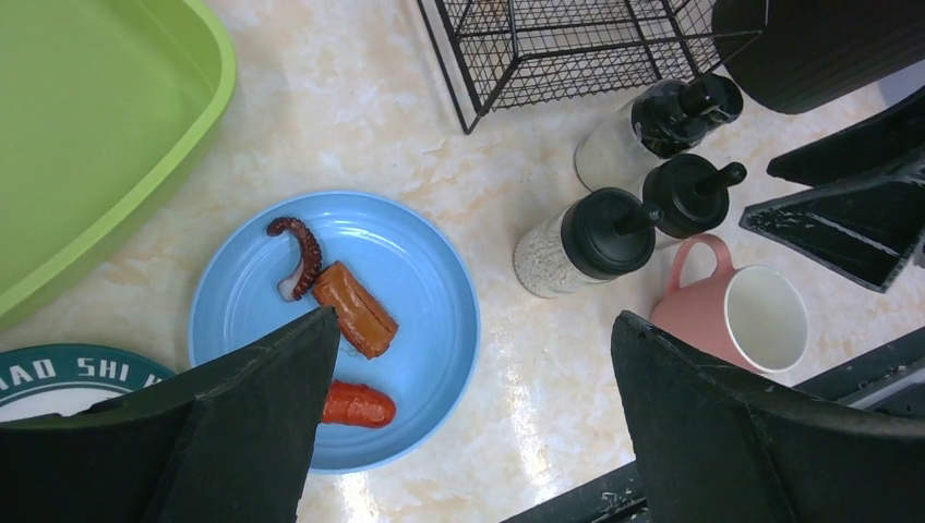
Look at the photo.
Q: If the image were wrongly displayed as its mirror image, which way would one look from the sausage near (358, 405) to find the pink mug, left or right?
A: left
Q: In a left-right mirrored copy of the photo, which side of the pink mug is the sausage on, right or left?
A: right
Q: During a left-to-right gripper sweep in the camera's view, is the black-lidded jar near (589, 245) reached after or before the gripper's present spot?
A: after
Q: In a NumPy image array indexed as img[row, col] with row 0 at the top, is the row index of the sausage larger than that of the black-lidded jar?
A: yes
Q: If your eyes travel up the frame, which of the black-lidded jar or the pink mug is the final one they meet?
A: the black-lidded jar
